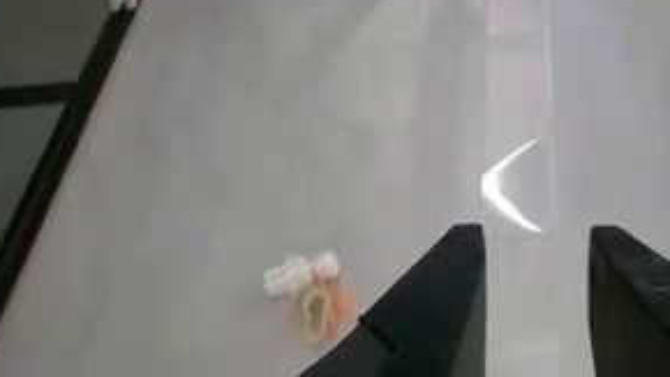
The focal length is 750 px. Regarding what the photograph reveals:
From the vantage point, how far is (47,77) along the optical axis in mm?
535

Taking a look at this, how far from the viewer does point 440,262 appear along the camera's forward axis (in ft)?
0.300

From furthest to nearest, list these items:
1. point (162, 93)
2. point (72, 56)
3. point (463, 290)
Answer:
point (72, 56) > point (162, 93) > point (463, 290)

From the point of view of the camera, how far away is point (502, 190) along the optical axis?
0.372m

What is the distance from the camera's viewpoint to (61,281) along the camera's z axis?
16.68 inches

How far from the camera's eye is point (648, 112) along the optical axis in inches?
14.65

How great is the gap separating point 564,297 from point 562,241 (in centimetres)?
2.9

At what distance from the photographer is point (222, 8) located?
532 millimetres

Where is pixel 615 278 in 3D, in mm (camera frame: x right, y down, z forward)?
(33, 11, 86)

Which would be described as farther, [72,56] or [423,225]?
[72,56]

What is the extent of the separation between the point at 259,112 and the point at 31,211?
0.444 ft

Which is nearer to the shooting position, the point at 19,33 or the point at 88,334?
the point at 88,334

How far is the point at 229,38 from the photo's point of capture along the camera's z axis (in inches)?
20.07

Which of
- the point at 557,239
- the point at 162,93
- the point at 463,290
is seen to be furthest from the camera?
the point at 162,93

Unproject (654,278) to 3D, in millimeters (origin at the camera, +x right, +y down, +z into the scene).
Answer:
(37, 11, 83)

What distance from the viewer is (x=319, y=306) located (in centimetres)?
35.9

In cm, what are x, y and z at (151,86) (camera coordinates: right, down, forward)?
(-11.2, -6.5, 50.0)

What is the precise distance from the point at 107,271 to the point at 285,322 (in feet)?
0.353

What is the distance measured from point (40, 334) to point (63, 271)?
3.5 cm

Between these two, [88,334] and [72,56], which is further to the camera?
[72,56]

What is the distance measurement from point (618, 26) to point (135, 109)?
0.975 ft

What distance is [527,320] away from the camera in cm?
32.7
